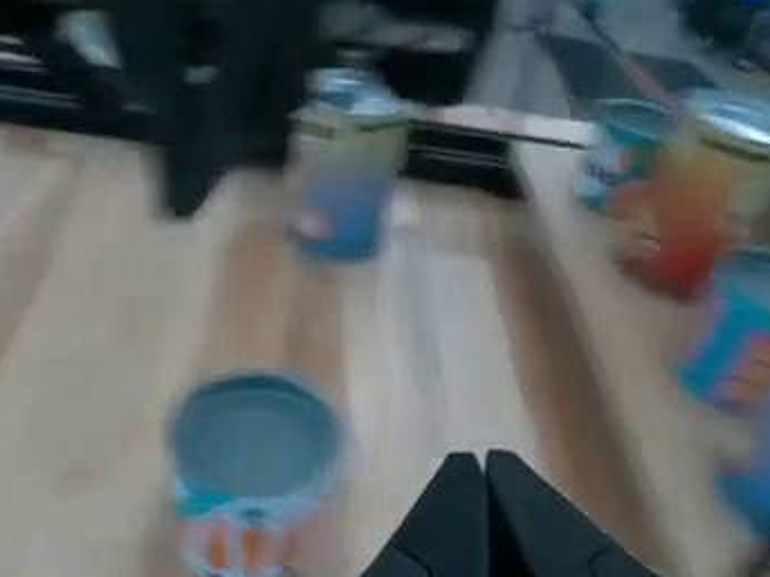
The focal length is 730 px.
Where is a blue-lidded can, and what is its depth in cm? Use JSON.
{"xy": [353, 120], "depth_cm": 41.3}
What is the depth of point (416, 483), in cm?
34.1
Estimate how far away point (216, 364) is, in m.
0.379
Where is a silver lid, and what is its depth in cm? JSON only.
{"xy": [753, 120], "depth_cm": 37.5}
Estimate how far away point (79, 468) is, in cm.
31.4
